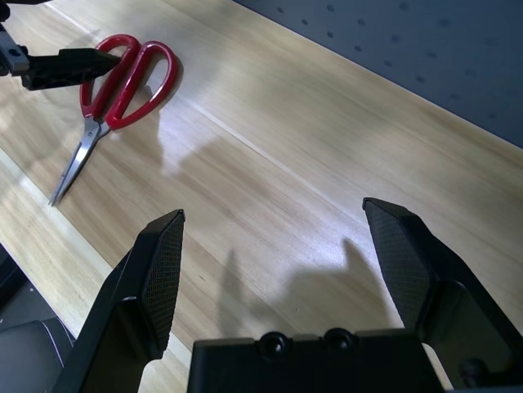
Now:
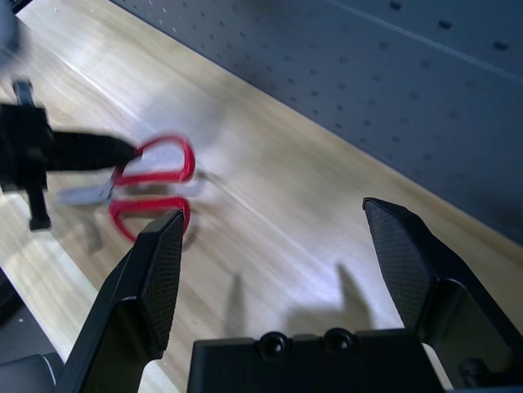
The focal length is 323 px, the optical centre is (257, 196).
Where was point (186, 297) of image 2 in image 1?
[192, 251]
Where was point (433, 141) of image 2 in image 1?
[483, 48]
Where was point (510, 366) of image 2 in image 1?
on the gripper
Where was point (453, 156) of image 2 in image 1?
[508, 67]
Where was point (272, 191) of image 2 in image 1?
[283, 130]
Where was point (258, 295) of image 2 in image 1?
[271, 246]
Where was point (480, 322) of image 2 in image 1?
on the gripper
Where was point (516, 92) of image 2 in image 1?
out of view
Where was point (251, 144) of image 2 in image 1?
[257, 78]
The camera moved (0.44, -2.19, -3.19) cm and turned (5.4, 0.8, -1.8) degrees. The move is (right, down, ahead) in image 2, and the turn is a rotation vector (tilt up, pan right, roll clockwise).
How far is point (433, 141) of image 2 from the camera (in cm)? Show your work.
Same point in image 1: (483, 48)
Lens distortion: small
Corrected for the turn = (483, 48) rotated by (-5.4, -0.8, 1.8) degrees = (472, 91)
Disparity in y = 91 − 141 = -50 px
Pixels from centre = 91 − 196 = -105 px
Depth = (focal length × move down − pixels from centre × move ahead) / disparity = (323 × (-2.19) − (-105) × (-3.19)) / (-50) = (-707.37 − 334.95) / (-50) = -1042.32 / (-50) = 20.8 cm
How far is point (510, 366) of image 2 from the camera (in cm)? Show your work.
Same point in image 1: it moves with the camera, so can't triangulate
Estimated depth ≈ 6.3 cm
